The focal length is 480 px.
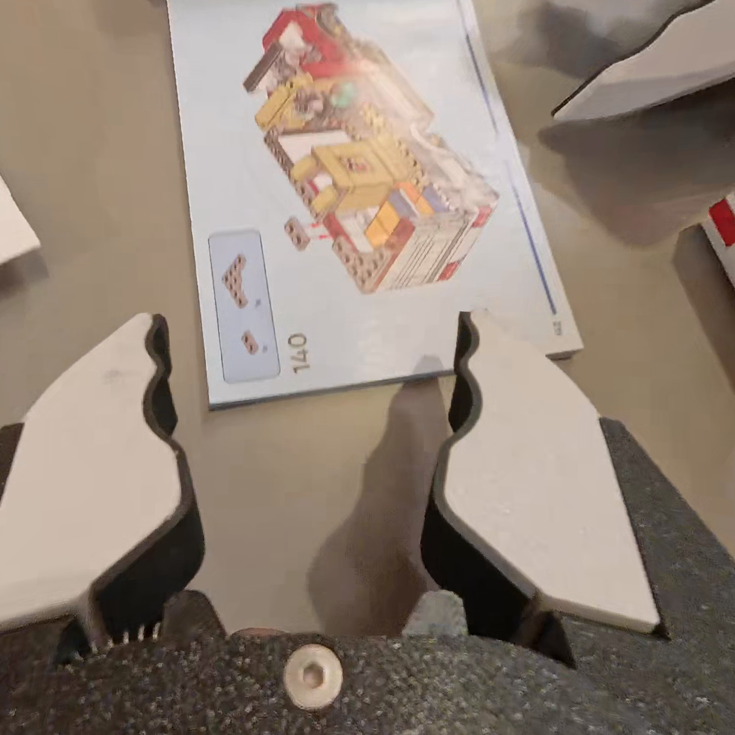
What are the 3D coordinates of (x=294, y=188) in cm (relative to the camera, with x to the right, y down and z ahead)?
(-2.8, -6.7, 17.4)

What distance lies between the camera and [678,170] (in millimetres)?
209

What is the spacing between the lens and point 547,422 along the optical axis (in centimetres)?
9.2

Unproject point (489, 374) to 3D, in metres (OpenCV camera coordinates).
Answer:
(0.024, 0.001, 0.102)

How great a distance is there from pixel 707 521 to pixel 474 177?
141 mm

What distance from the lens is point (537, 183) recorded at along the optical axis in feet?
0.643

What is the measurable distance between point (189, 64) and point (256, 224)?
0.246ft

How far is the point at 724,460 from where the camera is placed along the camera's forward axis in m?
0.180

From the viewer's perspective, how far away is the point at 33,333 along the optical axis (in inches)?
5.85

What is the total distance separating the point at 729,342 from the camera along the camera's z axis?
0.631 feet

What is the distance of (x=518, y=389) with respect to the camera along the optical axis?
0.099 metres

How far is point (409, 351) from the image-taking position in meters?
0.167

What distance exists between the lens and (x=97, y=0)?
18.3 cm

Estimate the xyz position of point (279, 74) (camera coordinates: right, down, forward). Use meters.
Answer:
(-0.036, -0.117, 0.184)
